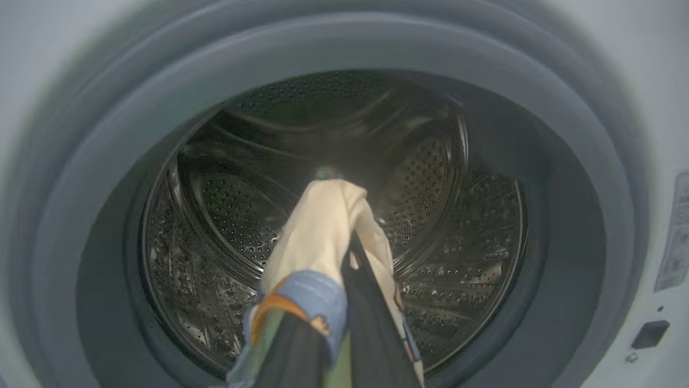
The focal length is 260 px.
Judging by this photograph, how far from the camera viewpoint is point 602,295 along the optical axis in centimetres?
14.3
